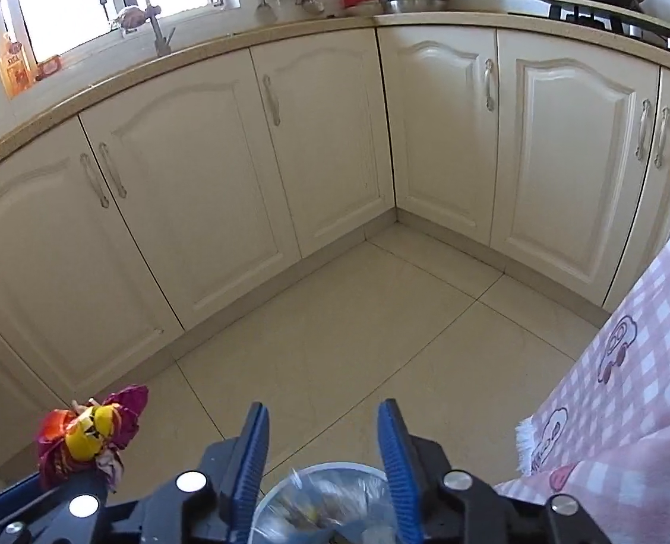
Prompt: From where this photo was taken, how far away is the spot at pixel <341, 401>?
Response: About 836 millimeters

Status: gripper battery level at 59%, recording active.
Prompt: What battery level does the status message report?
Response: 59%

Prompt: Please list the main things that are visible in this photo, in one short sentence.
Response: The photo shows cream cabinets, a countertop with a faucet, a lined bin, a pink checked cloth, a crumpled colourful wrapper and gripper jaws.

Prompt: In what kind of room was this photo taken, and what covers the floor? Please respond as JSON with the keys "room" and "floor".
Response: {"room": "kitchen", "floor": "beige tiles"}

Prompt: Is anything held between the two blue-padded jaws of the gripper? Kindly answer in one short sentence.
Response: No, the jaws are open and nothing is held between them.

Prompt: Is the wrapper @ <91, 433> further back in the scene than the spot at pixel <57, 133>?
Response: No

